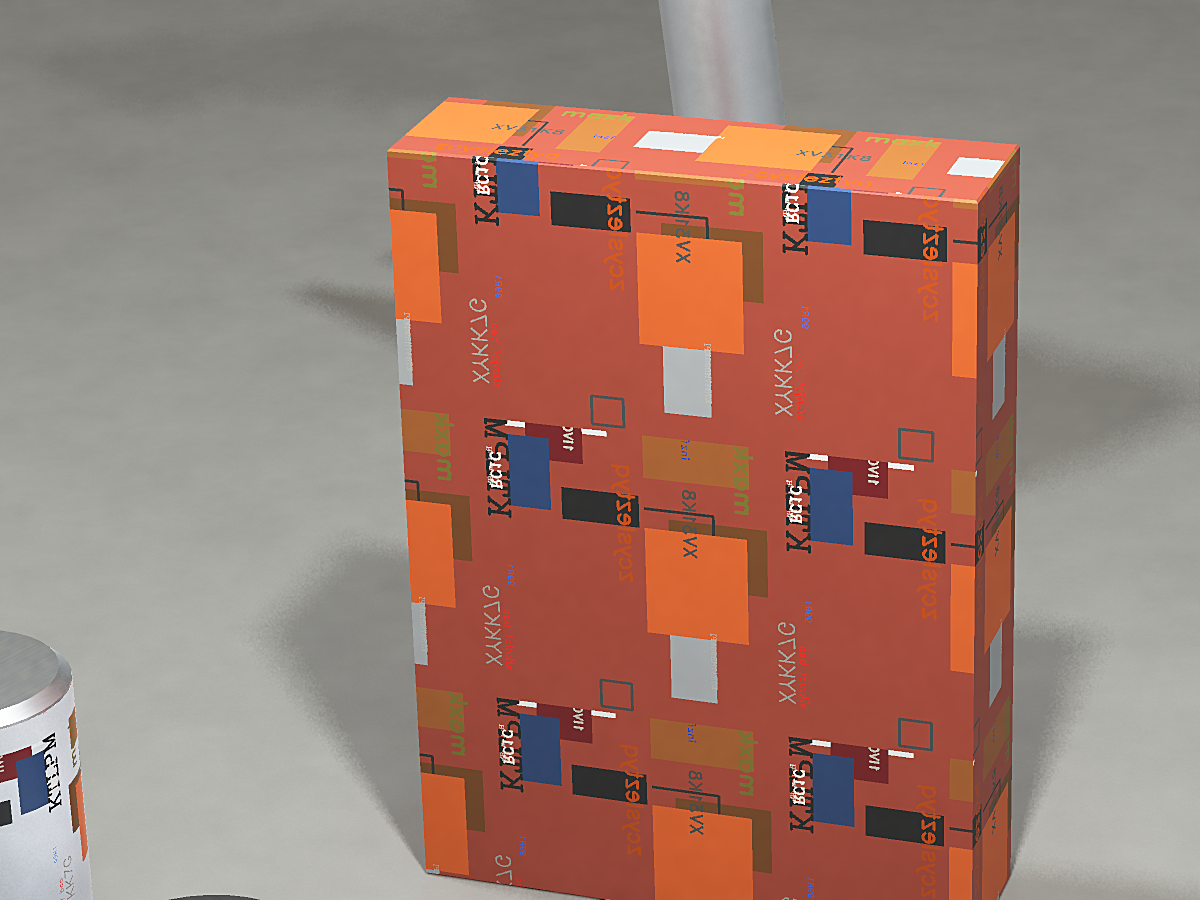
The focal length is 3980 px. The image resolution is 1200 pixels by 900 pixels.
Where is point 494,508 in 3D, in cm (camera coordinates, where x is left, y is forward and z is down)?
(3.6, 136.1, 2.0)

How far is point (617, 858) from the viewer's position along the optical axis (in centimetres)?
140.1

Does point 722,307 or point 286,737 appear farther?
point 286,737

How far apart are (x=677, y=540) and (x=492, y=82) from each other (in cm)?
94.3

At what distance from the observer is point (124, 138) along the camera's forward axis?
2.181 meters

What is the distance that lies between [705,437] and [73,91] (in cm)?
101.3

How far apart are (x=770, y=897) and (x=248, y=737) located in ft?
0.811

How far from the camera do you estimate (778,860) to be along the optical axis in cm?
137.9

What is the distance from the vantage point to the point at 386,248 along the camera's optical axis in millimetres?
2013

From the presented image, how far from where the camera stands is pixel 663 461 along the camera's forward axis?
1332mm

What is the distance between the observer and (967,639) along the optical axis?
132.0 centimetres

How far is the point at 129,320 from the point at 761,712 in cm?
66.0

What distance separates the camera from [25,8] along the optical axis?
2.407 metres

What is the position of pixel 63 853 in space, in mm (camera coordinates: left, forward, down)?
(182, 1351, 137)

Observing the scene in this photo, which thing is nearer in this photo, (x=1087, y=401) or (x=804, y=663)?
(x=804, y=663)

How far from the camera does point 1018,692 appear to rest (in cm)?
154.7

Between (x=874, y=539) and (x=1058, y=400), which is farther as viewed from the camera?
(x=1058, y=400)

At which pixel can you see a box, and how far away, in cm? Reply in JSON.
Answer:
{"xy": [709, 502], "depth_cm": 133.2}
